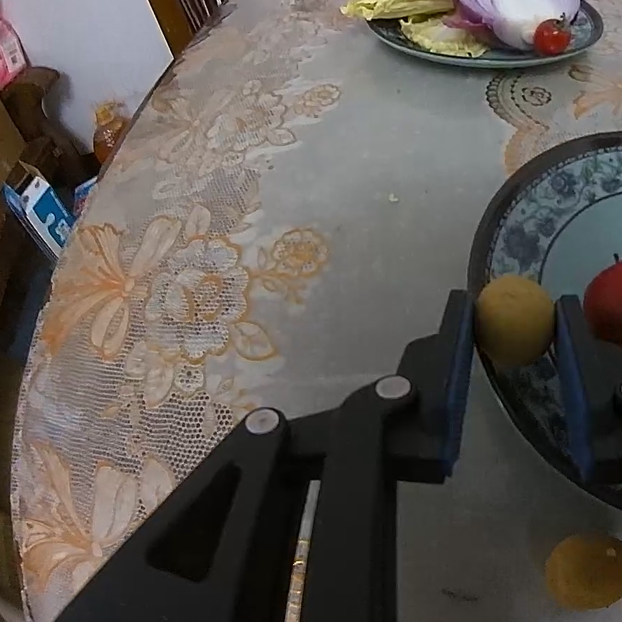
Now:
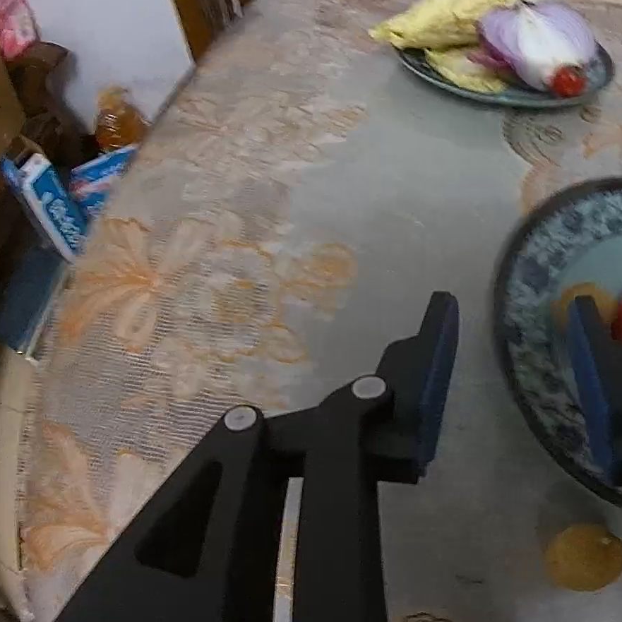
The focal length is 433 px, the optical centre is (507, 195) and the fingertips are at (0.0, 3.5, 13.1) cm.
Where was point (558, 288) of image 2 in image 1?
[548, 257]
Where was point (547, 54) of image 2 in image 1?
[527, 11]
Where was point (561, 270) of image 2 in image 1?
[552, 239]
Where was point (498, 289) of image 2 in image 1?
[481, 264]
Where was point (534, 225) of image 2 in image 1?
[520, 191]
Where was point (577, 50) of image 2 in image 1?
[559, 5]
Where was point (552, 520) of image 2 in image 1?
[548, 529]
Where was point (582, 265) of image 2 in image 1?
[575, 231]
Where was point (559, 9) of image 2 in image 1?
out of view
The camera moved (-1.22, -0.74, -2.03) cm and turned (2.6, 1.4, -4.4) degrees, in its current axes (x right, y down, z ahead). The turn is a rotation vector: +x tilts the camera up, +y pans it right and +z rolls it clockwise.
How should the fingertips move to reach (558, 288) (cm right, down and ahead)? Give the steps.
Same point in image 1: (548, 257)
Lens distortion: small
With the camera's turn undone = (548, 257) rotated by (-2.6, -1.4, 4.4) degrees = (532, 280)
Disparity in x = 532 - 558 = -26 px
Pixels from centre = 532 - 507 = 25 px
Depth = (focal length * move right - pixels from centre * move ahead) / disparity = (433 * (-1.22) - 25 * (-2.03)) / (-26) = (-528.26 - (-50.75)) / (-26) = -477.51 / (-26) = 18.4 cm
Right of the camera = (x - centre x) * depth / focal length = (558 - 507) * 18.4 / 433 = 2.2 cm
Down from the camera = (y - centre y) * depth / focal length = (288 - 195) * 18.4 / 433 = 4.0 cm
Offset = (right, down, depth) - fingertips = (2.2, 4.0, 18.4) - (0.0, 3.5, 13.1) = (2.2, 0.5, 5.3) cm
Between the fingers? no
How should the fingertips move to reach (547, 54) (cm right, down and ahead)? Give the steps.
Same point in image 1: (527, 11)
Lens distortion: small
With the camera's turn undone = (527, 11) rotated by (-2.6, -1.4, 4.4) degrees = (529, 36)
Disparity in x = 529 - 547 = -18 px
Pixels from centre = 529 - 507 = 22 px
Depth = (focal length * move right - pixels from centre * move ahead) / disparity = (433 * (-1.22) - 22 * (-2.03)) / (-18) = (-528.26 - (-44.66)) / (-18) = -483.6 / (-18) = 26.9 cm
Right of the camera ≈ 2.5 cm
Down from the camera ≈ -9.1 cm
Offset = (right, down, depth) - fingertips = (2.5, -9.1, 26.9) - (0.0, 3.5, 13.1) = (2.5, -12.6, 13.8) cm
Between the fingers? no
